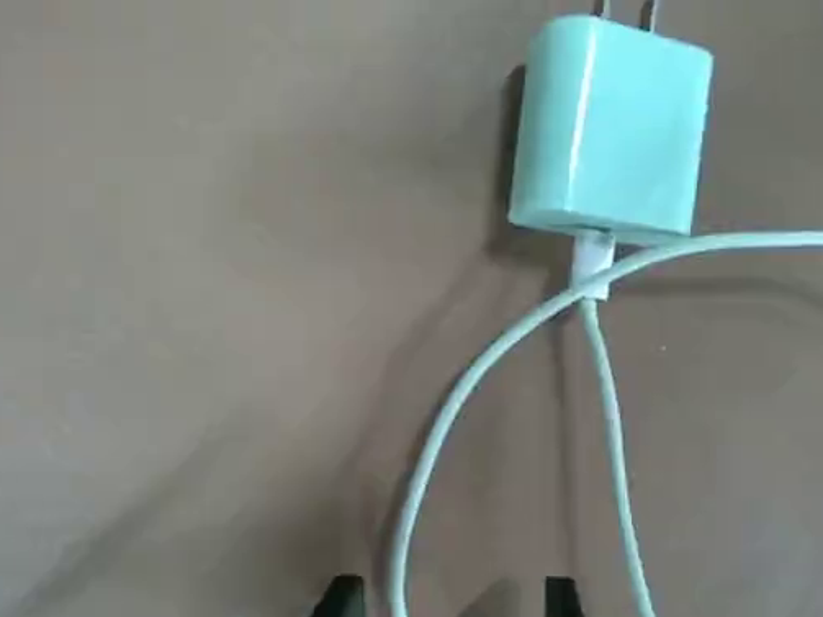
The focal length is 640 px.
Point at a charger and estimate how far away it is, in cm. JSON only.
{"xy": [616, 94], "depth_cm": 14.0}
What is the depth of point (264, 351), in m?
0.151
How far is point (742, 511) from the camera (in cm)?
19.5
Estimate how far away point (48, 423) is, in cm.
14.1
